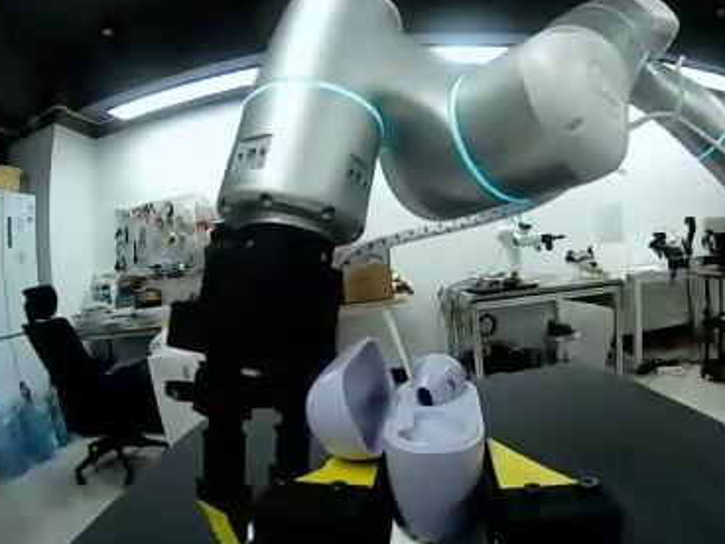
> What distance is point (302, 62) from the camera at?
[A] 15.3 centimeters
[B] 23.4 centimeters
[B]
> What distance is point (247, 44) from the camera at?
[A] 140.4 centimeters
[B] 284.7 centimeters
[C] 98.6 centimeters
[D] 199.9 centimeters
[B]
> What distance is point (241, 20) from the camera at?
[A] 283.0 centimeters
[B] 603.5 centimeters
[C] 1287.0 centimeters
[A]
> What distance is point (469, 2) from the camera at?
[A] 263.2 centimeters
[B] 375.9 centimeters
[A]
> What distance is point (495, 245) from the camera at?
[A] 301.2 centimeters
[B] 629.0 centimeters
[A]
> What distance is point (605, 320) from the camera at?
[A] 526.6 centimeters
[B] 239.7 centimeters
[B]
